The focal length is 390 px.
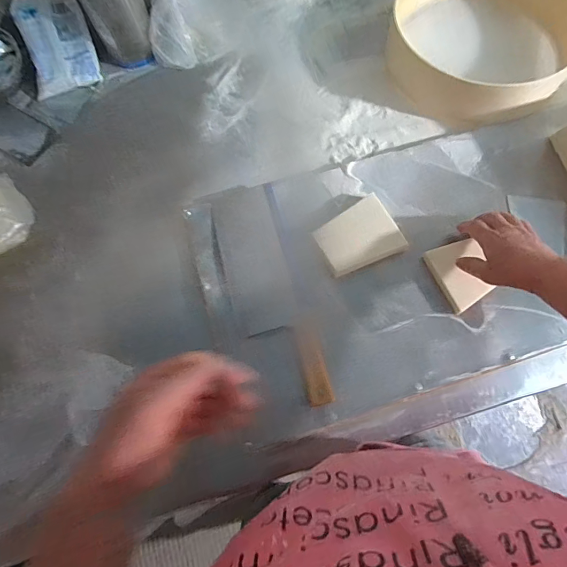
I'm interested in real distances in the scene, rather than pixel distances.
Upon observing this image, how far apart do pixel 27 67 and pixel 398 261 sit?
0.682 m

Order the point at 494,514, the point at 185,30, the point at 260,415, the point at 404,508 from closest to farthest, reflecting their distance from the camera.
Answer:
the point at 494,514, the point at 404,508, the point at 260,415, the point at 185,30

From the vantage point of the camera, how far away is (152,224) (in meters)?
0.608

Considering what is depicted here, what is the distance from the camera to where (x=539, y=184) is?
0.597 metres

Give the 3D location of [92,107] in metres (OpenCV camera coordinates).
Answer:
(-0.321, -0.296, 0.661)

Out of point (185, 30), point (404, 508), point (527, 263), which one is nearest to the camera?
point (404, 508)

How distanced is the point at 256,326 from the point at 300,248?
0.126 meters

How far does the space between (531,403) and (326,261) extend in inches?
46.99

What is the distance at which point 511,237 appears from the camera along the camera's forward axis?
1.508 feet

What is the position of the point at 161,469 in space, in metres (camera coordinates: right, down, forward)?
(-0.089, 0.136, 0.293)

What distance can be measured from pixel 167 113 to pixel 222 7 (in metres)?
0.209

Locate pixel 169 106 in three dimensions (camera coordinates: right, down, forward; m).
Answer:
(-0.190, -0.297, 0.654)

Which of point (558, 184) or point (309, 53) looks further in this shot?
point (309, 53)

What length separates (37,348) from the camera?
549 mm

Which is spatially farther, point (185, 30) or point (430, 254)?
point (185, 30)

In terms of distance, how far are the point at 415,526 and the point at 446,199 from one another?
0.477 meters

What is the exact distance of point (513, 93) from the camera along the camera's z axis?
565 millimetres

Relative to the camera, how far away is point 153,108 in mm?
652

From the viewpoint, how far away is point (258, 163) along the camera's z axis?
2.050ft

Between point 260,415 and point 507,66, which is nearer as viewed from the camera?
point 260,415

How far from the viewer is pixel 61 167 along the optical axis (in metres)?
0.618

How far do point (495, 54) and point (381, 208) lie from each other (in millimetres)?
436

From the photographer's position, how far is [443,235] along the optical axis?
0.572 m
